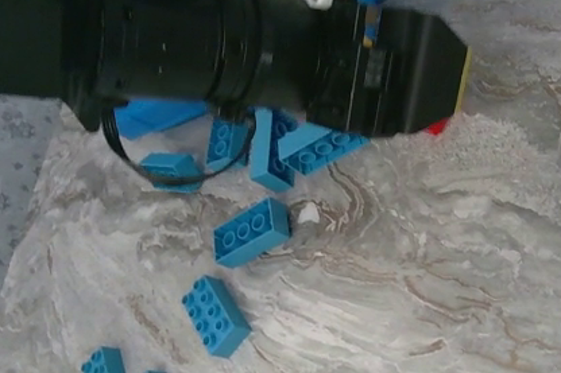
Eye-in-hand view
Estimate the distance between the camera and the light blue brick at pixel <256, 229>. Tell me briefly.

Approximately 15.9 in.

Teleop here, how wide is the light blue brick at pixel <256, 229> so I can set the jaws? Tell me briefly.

About 1.5 in.

